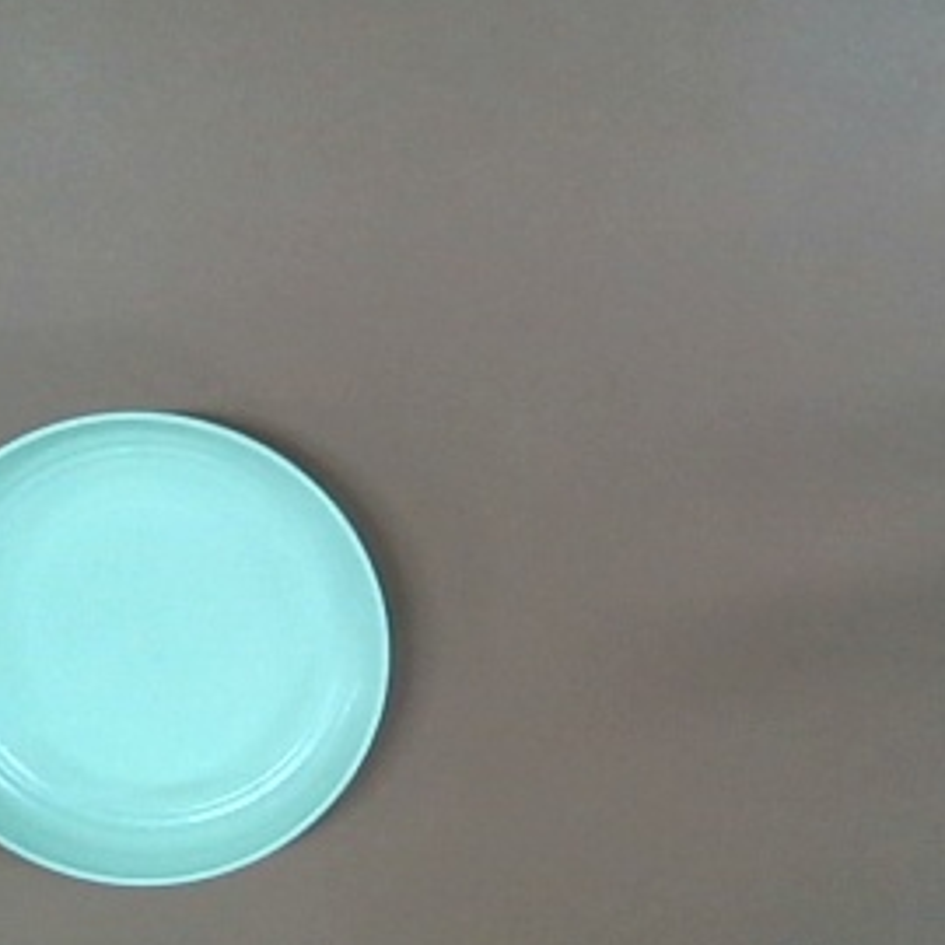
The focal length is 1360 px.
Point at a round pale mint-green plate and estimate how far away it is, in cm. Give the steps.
Position in the image: (138, 635)
Opposite edges: (138, 414), (138, 883)
Size in the image = 883 - 414 = 469 px
Actual size ≈ 19.6 cm
Depth = focal length · actual size / size in the image = 1360 · 19.6 / 469 = 56.8 cm
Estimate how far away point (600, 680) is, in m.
0.584
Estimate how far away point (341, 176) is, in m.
0.536
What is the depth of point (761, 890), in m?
0.607
